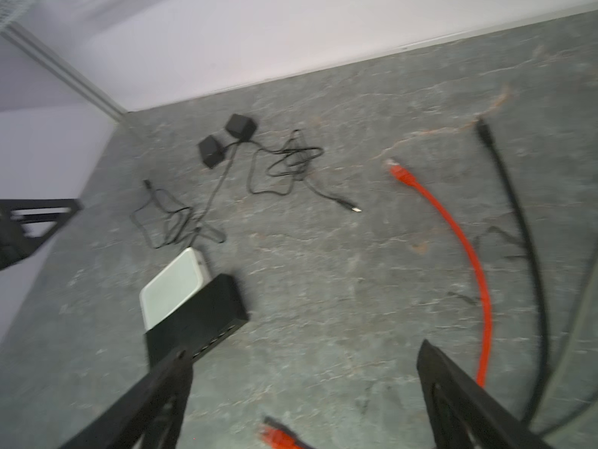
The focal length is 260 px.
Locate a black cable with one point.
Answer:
(521, 214)

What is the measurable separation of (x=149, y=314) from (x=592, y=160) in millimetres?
561

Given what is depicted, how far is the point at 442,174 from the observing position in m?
0.301

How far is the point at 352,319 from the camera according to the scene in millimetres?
285

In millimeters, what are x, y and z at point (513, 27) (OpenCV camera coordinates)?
(294, -253, 333)

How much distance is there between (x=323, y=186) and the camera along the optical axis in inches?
14.33

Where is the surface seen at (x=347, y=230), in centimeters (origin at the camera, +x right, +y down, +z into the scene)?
(6.2, 0.7, 32.5)

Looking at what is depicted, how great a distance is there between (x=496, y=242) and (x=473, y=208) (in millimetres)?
40

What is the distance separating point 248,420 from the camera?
29.4 cm

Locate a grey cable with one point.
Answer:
[595,272]

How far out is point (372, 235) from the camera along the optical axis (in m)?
0.310

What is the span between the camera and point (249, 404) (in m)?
0.299

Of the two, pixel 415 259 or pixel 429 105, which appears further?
pixel 429 105

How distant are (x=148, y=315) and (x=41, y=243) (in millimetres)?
152

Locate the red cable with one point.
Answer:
(470,253)

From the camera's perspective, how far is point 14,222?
0.293m

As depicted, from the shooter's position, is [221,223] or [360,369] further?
[221,223]

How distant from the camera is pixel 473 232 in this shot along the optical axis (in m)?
0.266

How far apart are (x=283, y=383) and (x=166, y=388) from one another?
24.4 cm

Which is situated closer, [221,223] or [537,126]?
[537,126]
